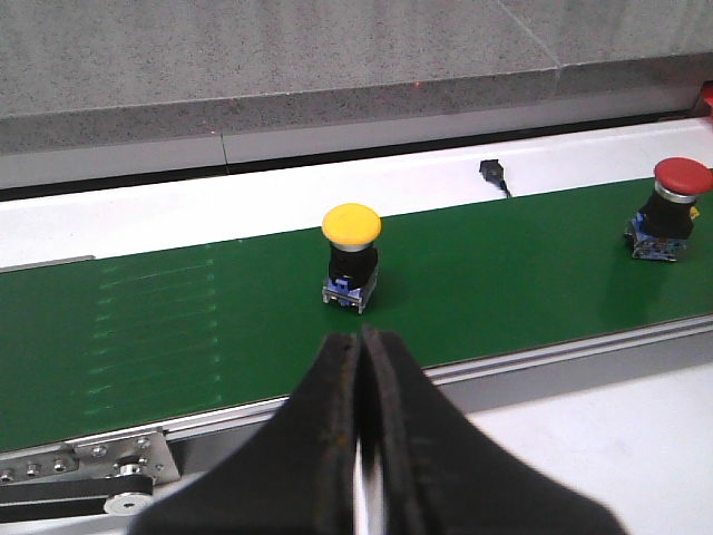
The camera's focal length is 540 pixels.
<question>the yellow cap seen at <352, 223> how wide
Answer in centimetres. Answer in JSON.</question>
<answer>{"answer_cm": 3.6}</answer>
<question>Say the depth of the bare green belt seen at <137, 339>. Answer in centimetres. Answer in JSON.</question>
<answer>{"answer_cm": 37.1}</answer>
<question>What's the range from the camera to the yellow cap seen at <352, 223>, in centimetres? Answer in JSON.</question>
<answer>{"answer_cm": 34.1}</answer>
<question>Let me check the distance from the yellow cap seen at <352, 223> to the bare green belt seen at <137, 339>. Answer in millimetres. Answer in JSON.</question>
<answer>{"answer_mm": 167}</answer>
